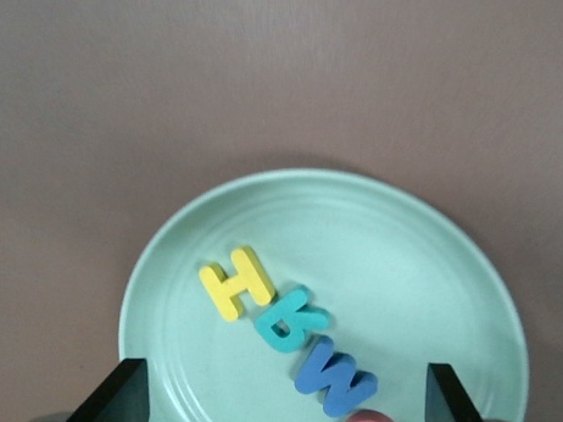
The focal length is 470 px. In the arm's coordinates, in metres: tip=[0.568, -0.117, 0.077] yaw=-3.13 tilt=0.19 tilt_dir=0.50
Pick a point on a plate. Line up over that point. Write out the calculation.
Plate: at (413, 296)
Where the gripper would land: (324, 301)
Gap right in the image ≈ 0.045 m
Gap up in the image ≈ 0.004 m
Image right, in the arm's axes = (cos(yaw), sin(yaw)) = (cos(-3.13), sin(-3.13)) = (-1.000, -0.012)
Image up, in the arm's axes = (-sin(yaw), cos(yaw)) = (0.012, -1.000)
Move = gap right × image right + gap up × image up = 0.045 × (-1.000, -0.012) + 0.004 × (0.012, -1.000) = (-0.045, -0.005) m
Target = tip + move = (0.568, -0.117) + (-0.045, -0.005) = (0.523, -0.122) m
Distance to move = √((-0.045)² + (-0.005)²) = 0.045 m
Lined up to begin with (within 0.02 m)? 0.045 ≥ 0.02, so no
